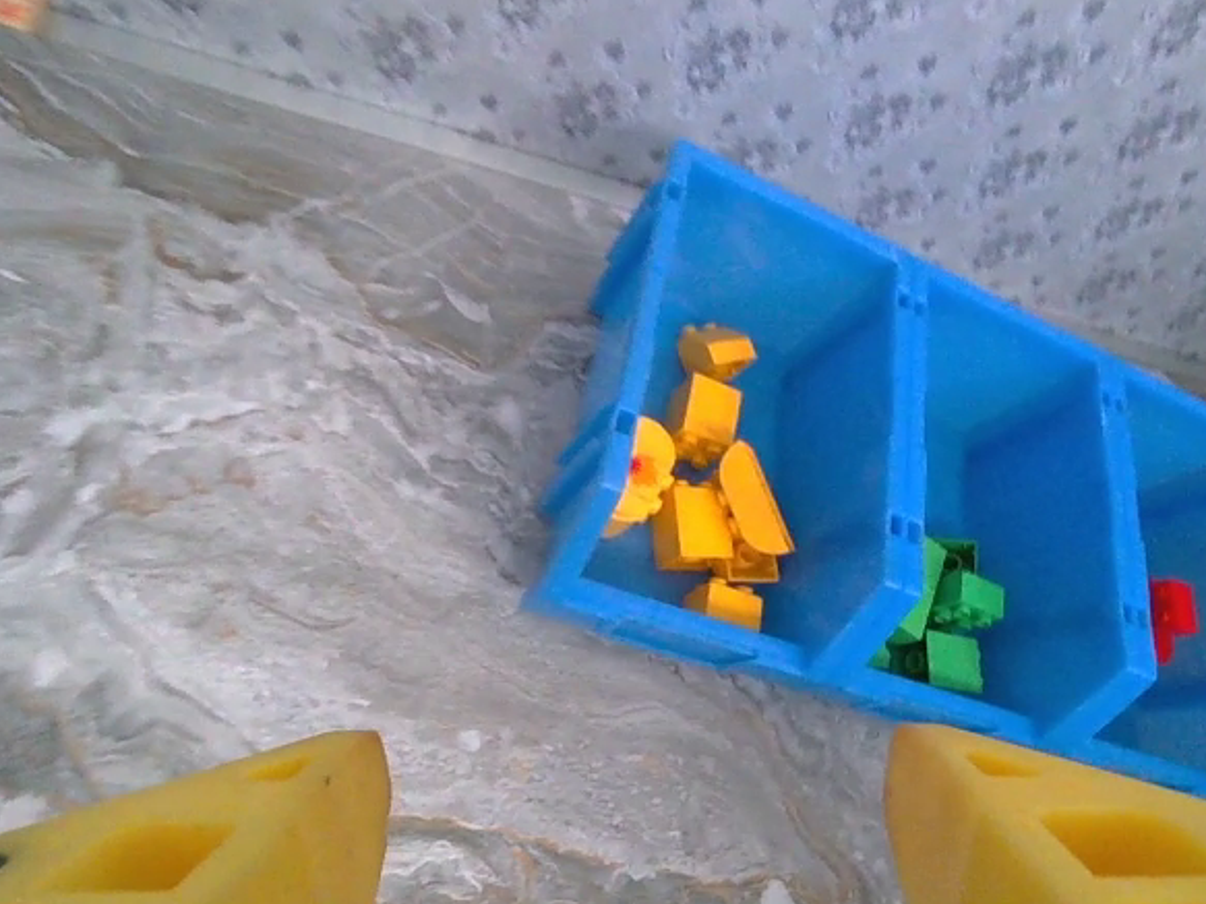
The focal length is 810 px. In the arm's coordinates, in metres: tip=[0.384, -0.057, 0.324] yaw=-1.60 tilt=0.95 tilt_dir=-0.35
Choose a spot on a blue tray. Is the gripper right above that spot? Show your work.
Blue tray: pixel (665, 615)
Going straight down, the gripper lands at: (353, 823)
Gap right in the picture ≈ 0.124 m
Gap up in the picture ≈ 0.092 m
Picture right, in the arm's axes = (cos(yaw), sin(yaw)) = (cos(-1.60), sin(-1.60)) = (-0.029, -1.000)
Picture up, in the arm's axes = (-sin(yaw), cos(yaw)) = (1.000, -0.029)
Move = gap right × picture right + gap up × picture up = 0.124 × (-0.029, -1.000) + 0.092 × (1.000, -0.029) = (0.088, -0.127) m
Target = tip + move = (0.384, -0.057) + (0.088, -0.127) = (0.472, -0.184) m
Distance to move = √(0.088² + (-0.127)²) = 0.155 m
Lined up (within 0.02 m)? 0.155 ≥ 0.02, so no
